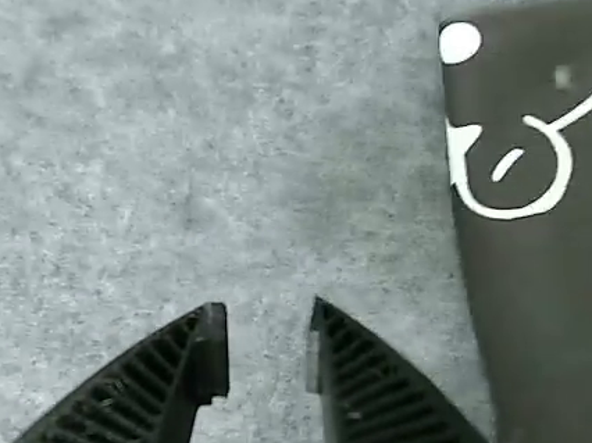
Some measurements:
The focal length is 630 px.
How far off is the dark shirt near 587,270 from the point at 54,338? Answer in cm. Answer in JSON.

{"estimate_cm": 14.6}

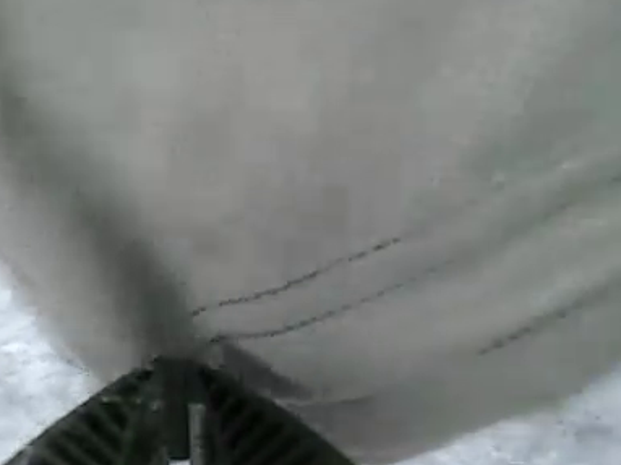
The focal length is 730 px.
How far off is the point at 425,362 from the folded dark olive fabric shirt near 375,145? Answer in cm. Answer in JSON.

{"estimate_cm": 4.8}

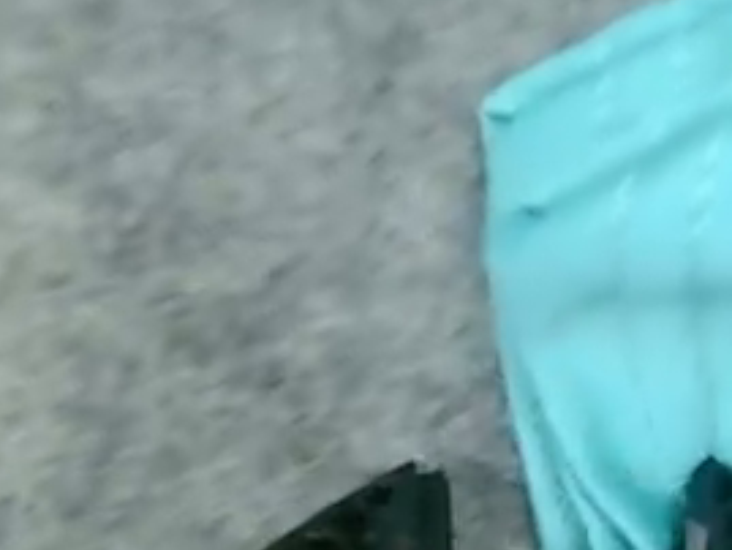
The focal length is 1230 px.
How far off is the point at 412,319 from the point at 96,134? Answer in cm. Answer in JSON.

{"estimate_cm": 3.3}

